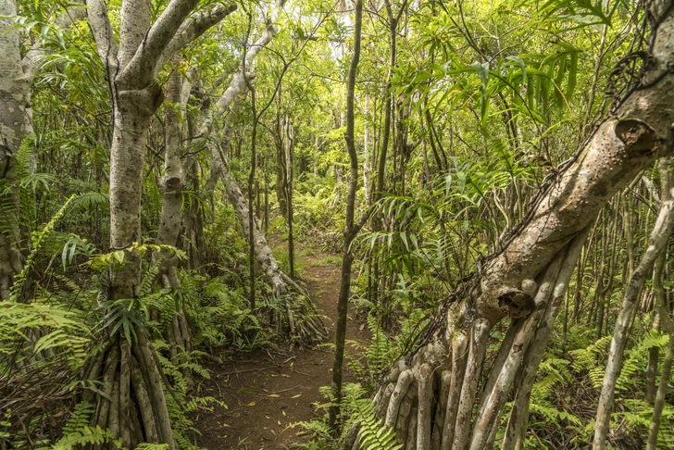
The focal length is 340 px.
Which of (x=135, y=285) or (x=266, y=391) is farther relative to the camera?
(x=266, y=391)

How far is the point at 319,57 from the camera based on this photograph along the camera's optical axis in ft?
25.0

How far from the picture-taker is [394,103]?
4.08 meters

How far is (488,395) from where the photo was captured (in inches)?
62.2

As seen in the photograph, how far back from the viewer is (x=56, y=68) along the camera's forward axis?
145 inches

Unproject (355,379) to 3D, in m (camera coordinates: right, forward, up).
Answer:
(0.22, 3.88, -1.77)

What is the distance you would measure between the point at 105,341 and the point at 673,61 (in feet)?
9.93

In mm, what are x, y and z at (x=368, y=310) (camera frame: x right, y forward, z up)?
(509, 5547, -1404)

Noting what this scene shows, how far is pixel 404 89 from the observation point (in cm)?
169

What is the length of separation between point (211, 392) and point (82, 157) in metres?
4.65

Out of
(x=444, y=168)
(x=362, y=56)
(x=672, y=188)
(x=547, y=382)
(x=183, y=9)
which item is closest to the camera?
(x=672, y=188)

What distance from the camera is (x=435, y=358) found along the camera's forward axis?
194 cm

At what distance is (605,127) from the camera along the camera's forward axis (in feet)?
4.01

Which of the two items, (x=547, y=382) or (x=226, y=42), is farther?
(x=226, y=42)

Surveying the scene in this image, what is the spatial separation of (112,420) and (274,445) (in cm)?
150

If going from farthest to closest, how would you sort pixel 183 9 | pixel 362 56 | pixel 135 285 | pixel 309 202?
1. pixel 309 202
2. pixel 362 56
3. pixel 135 285
4. pixel 183 9

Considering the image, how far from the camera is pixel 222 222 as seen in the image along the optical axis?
6078mm

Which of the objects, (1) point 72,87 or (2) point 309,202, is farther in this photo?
(2) point 309,202

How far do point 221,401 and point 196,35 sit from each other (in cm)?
342

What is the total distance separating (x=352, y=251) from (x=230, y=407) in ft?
7.58

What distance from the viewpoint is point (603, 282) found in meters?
3.51

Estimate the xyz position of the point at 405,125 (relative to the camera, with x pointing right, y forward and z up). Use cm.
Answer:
(77, 378, 111)

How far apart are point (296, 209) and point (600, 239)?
849 cm
